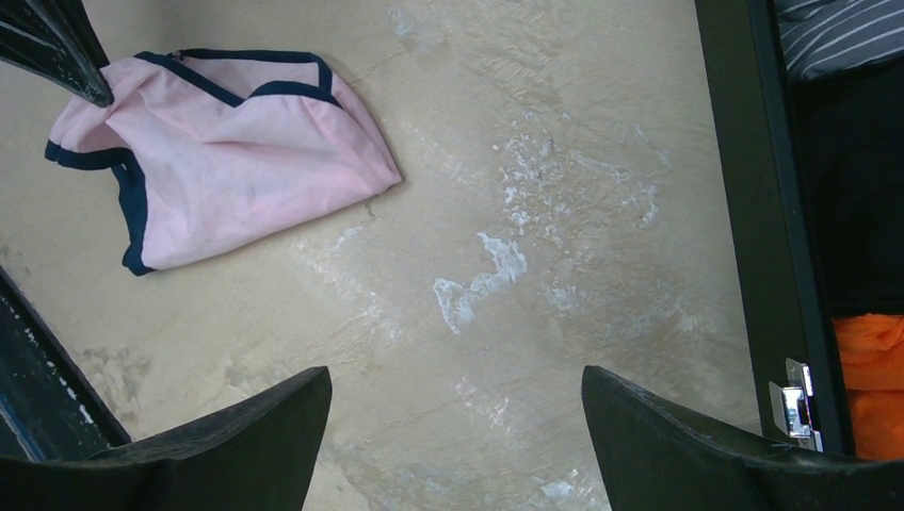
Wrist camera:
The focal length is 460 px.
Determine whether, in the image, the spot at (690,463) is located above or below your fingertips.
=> below
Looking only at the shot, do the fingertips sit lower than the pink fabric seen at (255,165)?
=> yes
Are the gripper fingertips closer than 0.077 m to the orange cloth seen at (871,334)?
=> no
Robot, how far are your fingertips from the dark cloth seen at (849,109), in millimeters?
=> 167 mm
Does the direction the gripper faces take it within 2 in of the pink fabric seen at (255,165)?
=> no
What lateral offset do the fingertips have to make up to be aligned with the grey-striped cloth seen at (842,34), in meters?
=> 0.137 m right
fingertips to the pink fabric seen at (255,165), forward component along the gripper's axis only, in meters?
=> 0.180 m
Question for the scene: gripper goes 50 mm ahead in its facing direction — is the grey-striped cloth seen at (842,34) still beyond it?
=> yes
